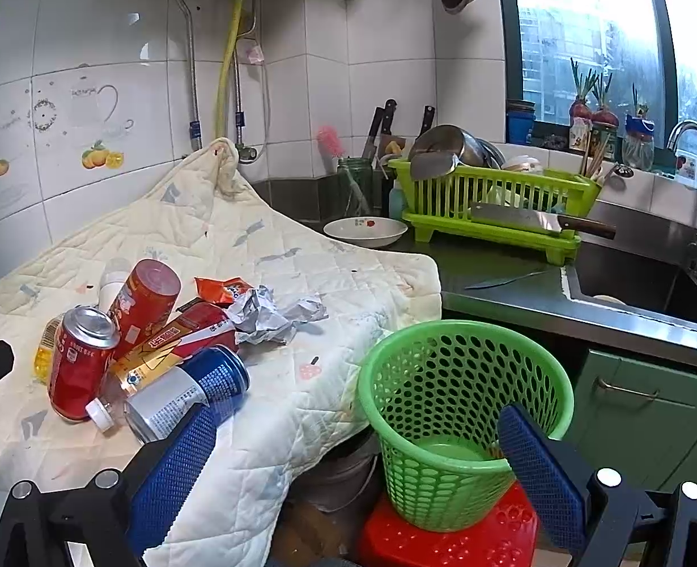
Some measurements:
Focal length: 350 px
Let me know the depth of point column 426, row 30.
806 millimeters.

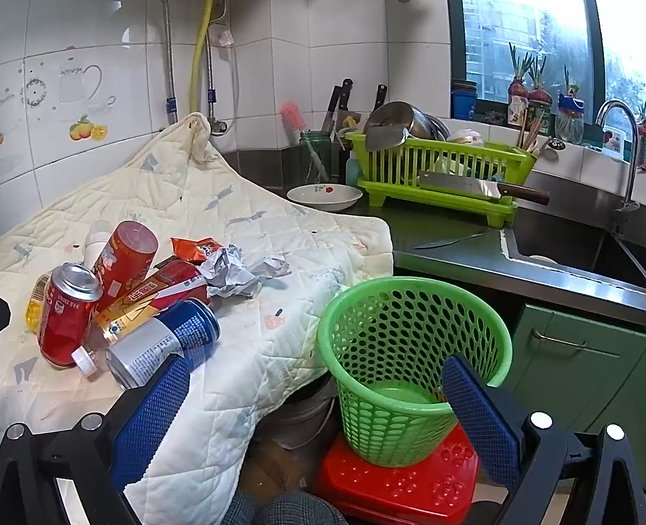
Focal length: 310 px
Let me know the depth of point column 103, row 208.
543 millimeters.

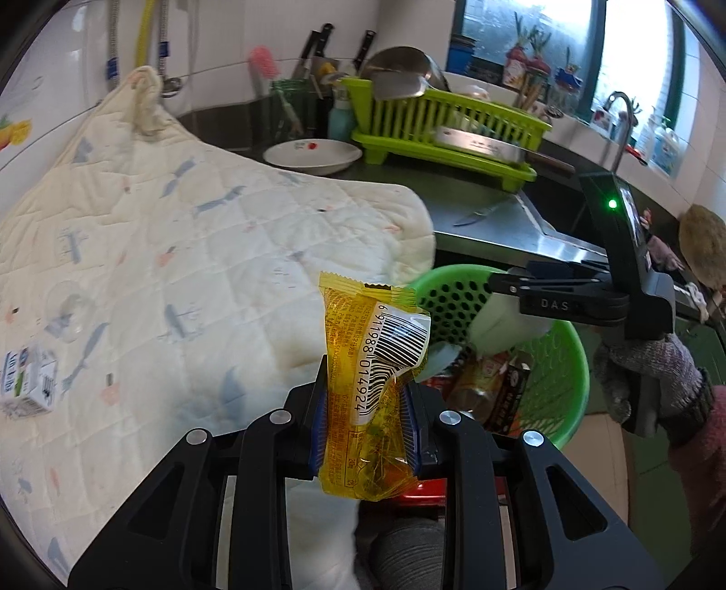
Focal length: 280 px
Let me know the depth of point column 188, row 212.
331 millimeters.

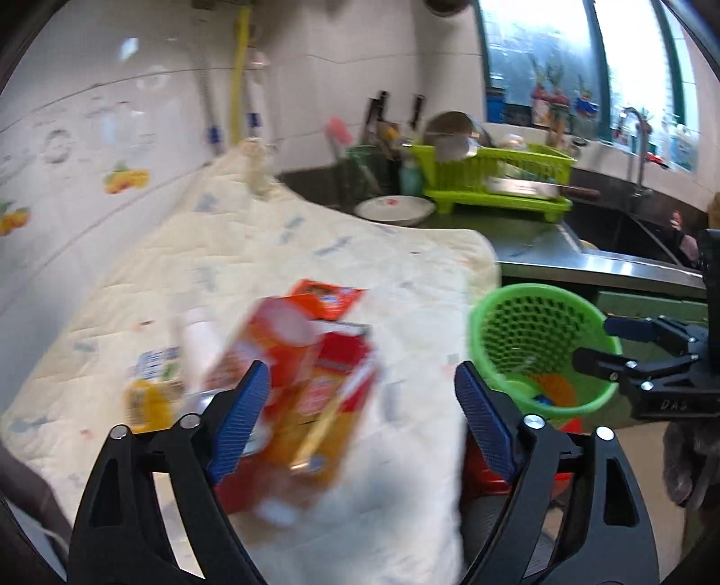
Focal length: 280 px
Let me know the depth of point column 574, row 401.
377 millimeters.

